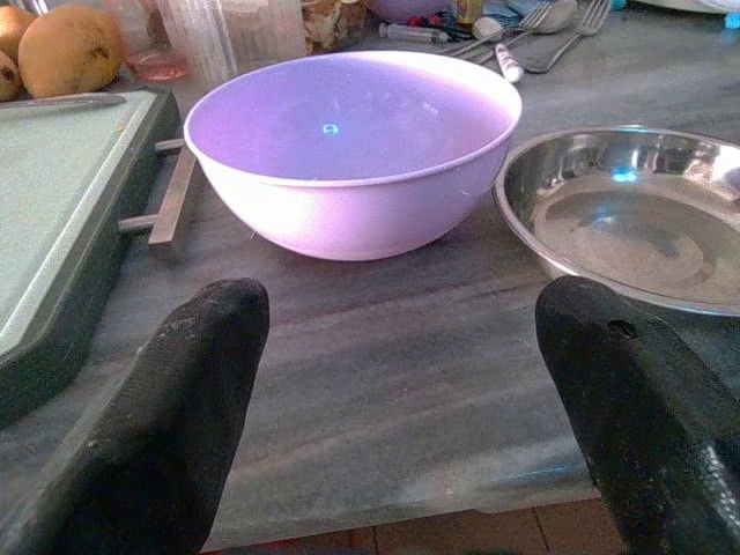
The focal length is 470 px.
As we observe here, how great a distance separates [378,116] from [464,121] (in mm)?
49

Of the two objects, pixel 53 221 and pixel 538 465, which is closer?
pixel 538 465

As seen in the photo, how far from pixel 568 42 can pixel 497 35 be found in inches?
2.61

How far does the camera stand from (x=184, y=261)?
0.217m

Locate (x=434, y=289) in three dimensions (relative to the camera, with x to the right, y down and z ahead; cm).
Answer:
(2.4, 0.5, 19.3)

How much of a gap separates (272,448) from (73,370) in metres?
0.084

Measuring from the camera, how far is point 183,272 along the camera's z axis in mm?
212

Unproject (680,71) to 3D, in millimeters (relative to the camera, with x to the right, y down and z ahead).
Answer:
(245, -166, 373)

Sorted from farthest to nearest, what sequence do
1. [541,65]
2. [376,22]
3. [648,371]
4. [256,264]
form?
[376,22], [541,65], [256,264], [648,371]

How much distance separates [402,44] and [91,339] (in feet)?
1.316

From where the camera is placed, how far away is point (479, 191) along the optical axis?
0.576 ft

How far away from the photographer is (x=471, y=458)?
0.460 ft

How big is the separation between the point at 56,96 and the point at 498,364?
1.277 feet

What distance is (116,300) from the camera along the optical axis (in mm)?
200

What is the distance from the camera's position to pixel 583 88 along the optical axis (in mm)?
353

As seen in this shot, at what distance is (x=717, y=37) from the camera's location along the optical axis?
433mm

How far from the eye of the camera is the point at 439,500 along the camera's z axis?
5.29 inches

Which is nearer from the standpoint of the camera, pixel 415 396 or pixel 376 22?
pixel 415 396

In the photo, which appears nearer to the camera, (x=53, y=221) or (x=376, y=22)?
(x=53, y=221)

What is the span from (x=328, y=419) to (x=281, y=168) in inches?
5.10

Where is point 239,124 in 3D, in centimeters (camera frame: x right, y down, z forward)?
(-6.4, -7.2, 21.9)

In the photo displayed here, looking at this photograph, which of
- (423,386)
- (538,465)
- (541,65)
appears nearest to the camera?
(538,465)

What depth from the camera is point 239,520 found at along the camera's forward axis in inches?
5.17
